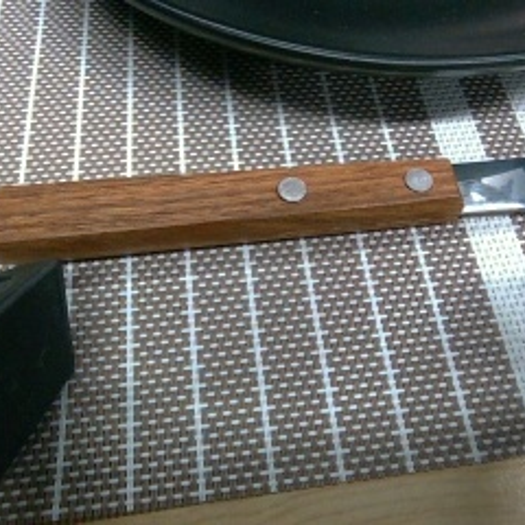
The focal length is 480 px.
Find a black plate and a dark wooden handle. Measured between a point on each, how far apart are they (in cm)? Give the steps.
Black plate: pixel (460, 38), depth ≈ 10.7 cm
Dark wooden handle: pixel (86, 219), depth ≈ 9.5 cm
Offset across the image ≈ 9.1 cm
Depth offset = 10.7 − 9.5 = 1.2 cm
Straight-line distance = √(offset across the image² + depth offset²) = √(9.1² + 1.2²) = 9.2 cm
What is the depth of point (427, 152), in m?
0.117
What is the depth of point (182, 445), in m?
0.089
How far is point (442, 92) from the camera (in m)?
0.125
